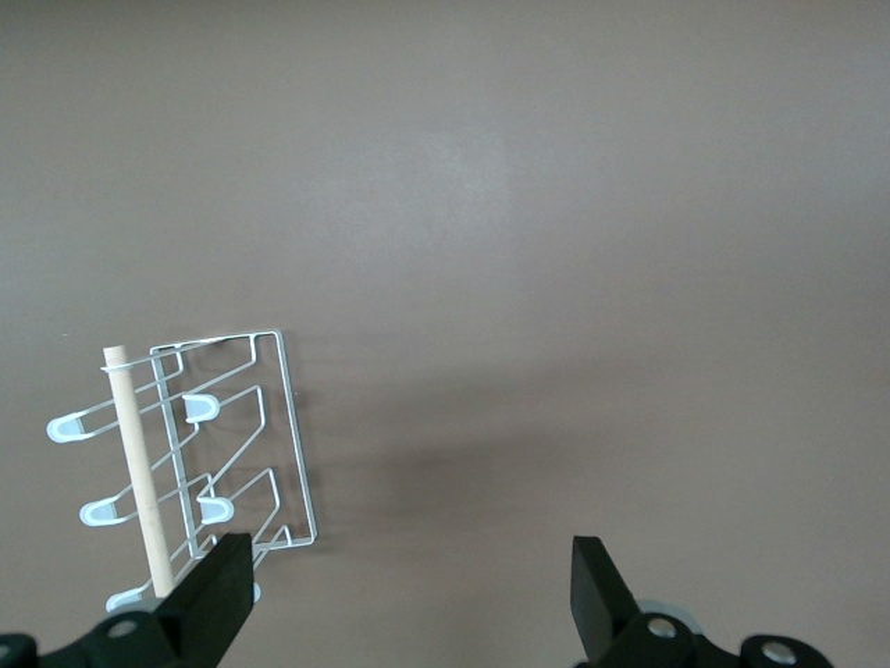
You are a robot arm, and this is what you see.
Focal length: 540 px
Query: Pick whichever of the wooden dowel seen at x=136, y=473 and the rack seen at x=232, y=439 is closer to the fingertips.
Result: wooden dowel
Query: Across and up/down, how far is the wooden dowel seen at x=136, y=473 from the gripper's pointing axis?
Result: 0.215 m left, 0.053 m down
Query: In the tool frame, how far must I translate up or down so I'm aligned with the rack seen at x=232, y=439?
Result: 0.074 m down
